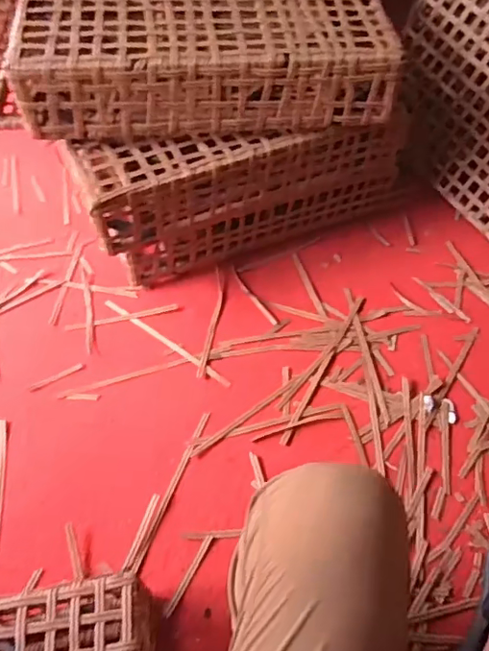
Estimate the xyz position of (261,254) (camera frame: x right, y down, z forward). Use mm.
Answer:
(44, -168, 1290)

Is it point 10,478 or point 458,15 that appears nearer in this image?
point 10,478

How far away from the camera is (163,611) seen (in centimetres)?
84.0

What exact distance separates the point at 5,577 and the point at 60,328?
0.48 metres

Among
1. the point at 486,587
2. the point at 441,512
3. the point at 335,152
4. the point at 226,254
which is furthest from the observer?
the point at 226,254

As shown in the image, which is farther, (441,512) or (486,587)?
(441,512)

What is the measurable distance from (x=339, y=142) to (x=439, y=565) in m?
0.80

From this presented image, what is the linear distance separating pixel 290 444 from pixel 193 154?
0.56 m

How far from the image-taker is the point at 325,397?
3.471 feet

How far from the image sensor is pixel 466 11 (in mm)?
1225

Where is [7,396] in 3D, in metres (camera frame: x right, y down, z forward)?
(-0.442, 0.133, 1.062)

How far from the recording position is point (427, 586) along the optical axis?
85.2cm

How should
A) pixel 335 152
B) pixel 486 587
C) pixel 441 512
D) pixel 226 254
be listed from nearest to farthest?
pixel 486 587
pixel 441 512
pixel 335 152
pixel 226 254

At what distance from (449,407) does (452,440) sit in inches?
2.71

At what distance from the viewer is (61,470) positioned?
96.8cm

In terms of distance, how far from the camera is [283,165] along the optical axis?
1.05 metres

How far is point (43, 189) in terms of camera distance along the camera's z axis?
1.43 m

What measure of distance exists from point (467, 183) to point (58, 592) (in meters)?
1.22

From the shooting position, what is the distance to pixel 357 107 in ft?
3.25

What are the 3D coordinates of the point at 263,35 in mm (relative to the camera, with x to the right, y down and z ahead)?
(35, -492, 922)

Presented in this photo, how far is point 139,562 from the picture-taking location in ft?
2.93

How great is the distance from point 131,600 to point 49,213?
3.186 ft

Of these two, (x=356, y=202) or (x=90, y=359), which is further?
(x=356, y=202)
